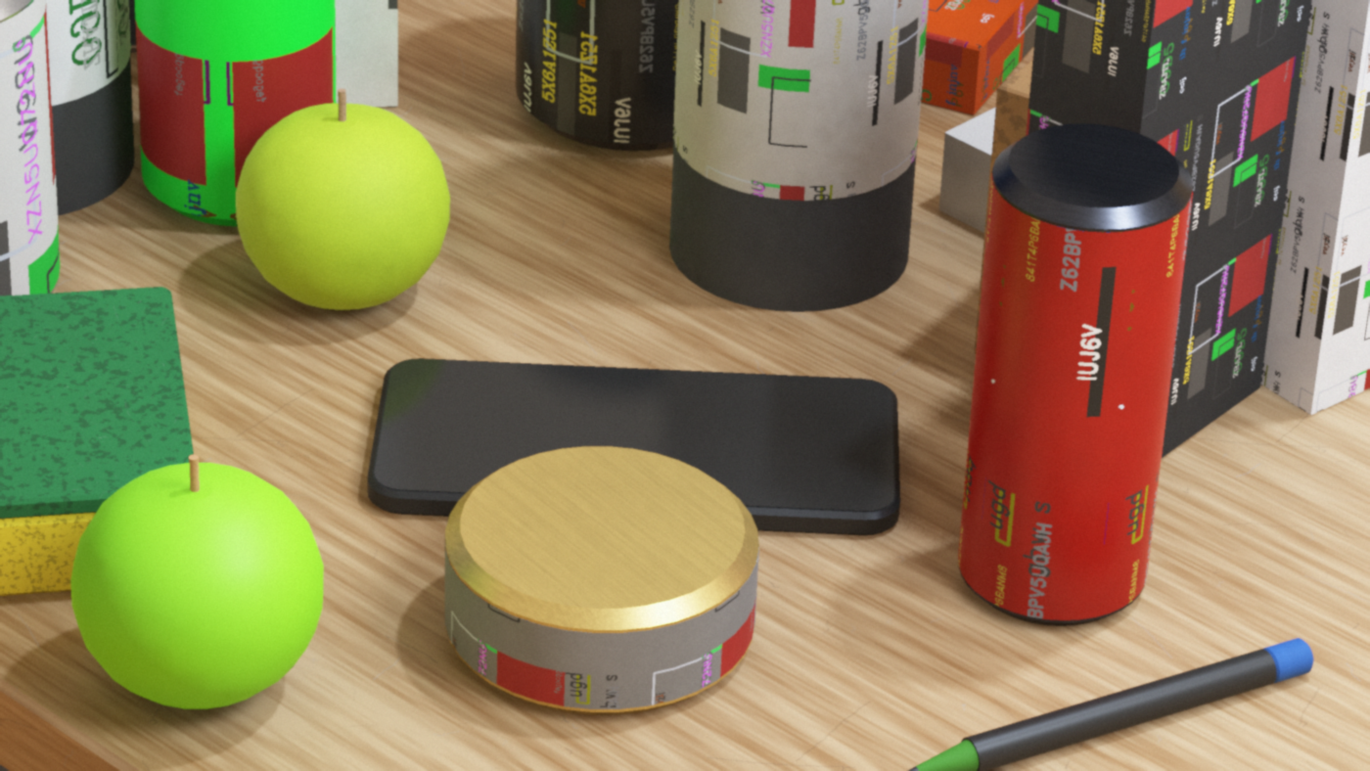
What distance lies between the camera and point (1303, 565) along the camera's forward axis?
3.843 feet

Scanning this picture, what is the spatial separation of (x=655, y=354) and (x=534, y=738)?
194 mm

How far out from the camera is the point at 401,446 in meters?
1.19

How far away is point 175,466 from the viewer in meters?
1.09

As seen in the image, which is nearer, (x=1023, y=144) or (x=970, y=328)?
(x=1023, y=144)

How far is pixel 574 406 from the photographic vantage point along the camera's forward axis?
1212mm

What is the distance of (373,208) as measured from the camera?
4.040 feet

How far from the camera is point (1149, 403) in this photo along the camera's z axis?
1.11 metres

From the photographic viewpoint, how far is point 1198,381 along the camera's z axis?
121.3 cm

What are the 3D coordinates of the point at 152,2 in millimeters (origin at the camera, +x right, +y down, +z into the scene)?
(-164, -118, 1270)

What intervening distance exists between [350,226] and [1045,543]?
0.796 ft

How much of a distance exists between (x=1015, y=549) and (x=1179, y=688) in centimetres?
6.0

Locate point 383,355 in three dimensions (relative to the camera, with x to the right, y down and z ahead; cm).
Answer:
(-9.1, -0.9, 124.7)

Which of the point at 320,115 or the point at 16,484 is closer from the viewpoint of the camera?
the point at 16,484

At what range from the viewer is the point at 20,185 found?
1.23 metres

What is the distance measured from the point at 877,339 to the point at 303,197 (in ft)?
0.59

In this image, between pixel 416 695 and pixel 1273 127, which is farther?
pixel 1273 127
